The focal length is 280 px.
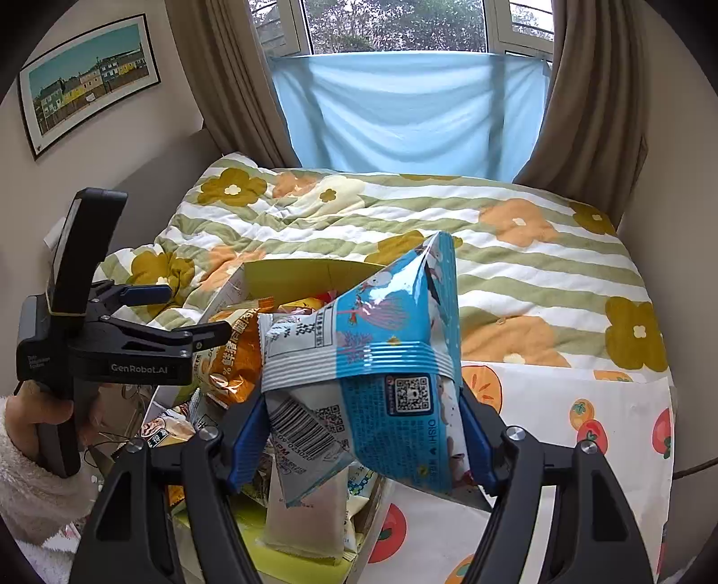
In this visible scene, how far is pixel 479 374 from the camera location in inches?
12.07

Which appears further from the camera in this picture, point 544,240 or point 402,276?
point 544,240

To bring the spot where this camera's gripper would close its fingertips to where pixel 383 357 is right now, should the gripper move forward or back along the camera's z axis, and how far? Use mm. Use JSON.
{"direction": "back", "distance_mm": 44}

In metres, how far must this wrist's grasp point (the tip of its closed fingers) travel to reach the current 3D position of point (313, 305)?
0.168

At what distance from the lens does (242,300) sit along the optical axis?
32.5 cm

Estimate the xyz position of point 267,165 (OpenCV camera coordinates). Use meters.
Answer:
(-0.465, -0.725, 1.220)

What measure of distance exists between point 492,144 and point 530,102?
0.963 ft

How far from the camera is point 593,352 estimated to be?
439mm

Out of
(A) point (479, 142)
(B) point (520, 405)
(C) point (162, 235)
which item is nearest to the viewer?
(B) point (520, 405)

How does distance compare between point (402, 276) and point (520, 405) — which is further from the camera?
point (520, 405)

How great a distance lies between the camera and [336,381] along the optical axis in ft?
0.285

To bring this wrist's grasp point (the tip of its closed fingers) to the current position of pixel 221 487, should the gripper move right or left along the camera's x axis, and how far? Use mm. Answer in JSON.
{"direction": "left", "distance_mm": 39}

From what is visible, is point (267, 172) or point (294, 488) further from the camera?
point (267, 172)

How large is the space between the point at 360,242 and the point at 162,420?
2.266ft

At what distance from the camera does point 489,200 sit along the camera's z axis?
0.808 metres

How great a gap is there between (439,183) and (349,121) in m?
0.587

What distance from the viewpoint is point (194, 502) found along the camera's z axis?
1.78 inches

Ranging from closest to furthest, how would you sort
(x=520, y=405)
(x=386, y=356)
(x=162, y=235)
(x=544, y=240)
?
(x=386, y=356) < (x=520, y=405) < (x=544, y=240) < (x=162, y=235)

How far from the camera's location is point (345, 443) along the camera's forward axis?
90 mm

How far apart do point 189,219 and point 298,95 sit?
2.639 feet

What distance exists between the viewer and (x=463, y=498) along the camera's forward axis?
80 millimetres

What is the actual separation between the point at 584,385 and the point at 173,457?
0.414 metres

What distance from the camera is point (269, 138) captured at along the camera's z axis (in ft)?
3.677

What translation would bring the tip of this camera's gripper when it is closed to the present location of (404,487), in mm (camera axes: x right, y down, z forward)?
(46, 148, 106)

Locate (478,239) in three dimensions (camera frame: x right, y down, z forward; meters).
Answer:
(0.338, -0.191, 0.711)

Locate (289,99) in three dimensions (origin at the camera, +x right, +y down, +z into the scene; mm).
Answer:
(-342, -1032, 1045)

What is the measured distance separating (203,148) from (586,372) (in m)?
1.606
